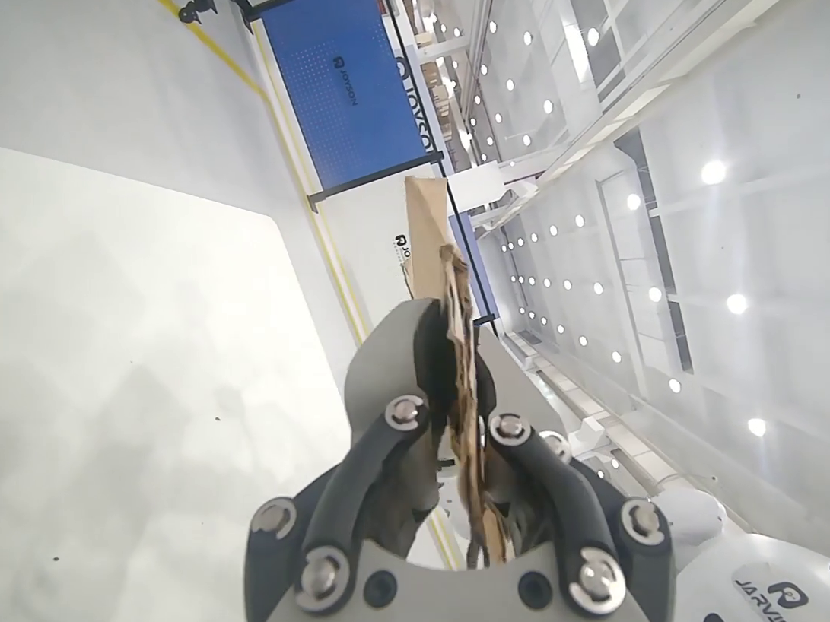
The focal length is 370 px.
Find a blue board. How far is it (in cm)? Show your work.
Location: (329, 41)
Opposite edges: (291, 101), (396, 64)
Size in pixels = √((396 − 291)² + (101 − 64)²) = 111 px
Actual size ≈ 88.4 cm
Depth = focal length × actual size ÷ size in pixels = 370 × 88.4 ÷ 111 = 294.7 cm
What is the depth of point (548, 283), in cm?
801.9
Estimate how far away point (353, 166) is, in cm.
289.9
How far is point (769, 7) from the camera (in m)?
2.902
